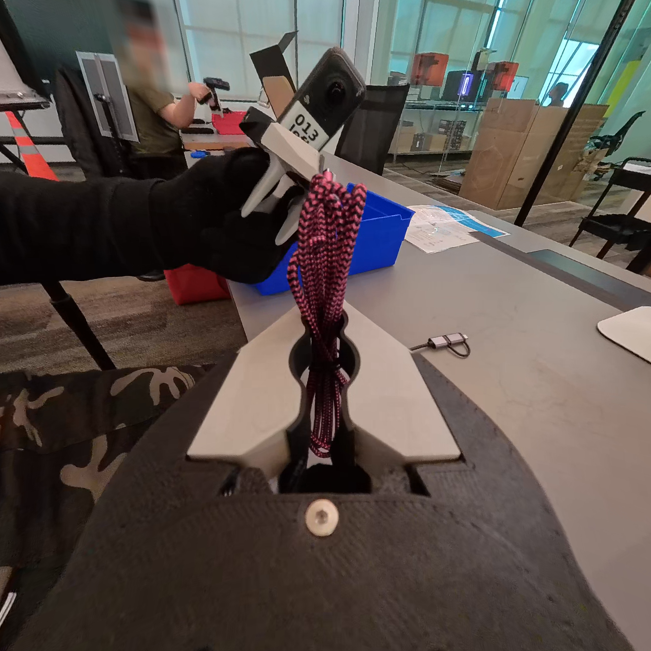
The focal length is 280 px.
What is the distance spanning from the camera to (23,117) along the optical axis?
103.36 inches

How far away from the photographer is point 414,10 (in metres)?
4.05

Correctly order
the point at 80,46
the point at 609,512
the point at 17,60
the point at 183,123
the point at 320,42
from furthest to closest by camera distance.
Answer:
the point at 320,42, the point at 80,46, the point at 183,123, the point at 17,60, the point at 609,512

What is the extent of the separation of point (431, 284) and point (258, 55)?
3.630 ft

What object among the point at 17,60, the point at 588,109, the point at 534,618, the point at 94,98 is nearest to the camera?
the point at 534,618

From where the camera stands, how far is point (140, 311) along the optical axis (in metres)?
1.49

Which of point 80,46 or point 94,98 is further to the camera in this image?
point 80,46

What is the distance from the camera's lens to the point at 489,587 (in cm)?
4.2

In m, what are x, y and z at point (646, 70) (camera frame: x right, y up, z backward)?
(3.841, 3.046, -3.324)

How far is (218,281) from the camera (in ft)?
4.95

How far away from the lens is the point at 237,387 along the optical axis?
0.265 ft

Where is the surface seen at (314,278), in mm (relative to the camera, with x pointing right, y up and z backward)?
(-4, 18, -104)

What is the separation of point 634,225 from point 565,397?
2171mm

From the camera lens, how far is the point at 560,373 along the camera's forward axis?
33.9 cm

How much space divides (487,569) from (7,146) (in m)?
4.72

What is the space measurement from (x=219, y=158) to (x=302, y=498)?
231mm

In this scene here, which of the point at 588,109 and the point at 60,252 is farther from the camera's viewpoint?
the point at 588,109

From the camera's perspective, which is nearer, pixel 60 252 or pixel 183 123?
pixel 60 252

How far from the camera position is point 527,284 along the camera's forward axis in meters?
0.51

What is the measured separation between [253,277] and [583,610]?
26.2 centimetres

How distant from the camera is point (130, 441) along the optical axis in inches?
10.85

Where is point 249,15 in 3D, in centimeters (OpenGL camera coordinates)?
(-100.8, 410.8, -368.0)

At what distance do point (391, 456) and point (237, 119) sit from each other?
2169 mm
